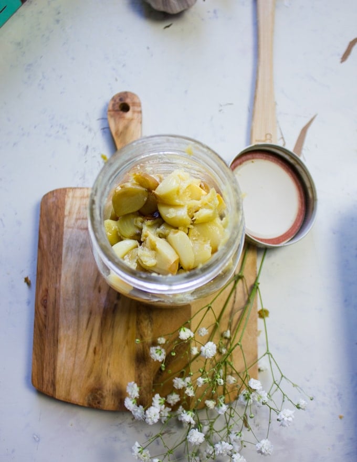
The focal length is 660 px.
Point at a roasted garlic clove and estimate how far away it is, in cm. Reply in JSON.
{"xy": [182, 248], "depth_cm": 40.5}
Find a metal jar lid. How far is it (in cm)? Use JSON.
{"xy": [274, 195], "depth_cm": 52.1}
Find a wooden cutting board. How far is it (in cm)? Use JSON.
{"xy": [103, 314], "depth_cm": 48.4}
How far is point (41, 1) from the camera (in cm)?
56.1
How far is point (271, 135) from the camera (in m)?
0.534
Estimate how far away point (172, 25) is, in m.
0.563
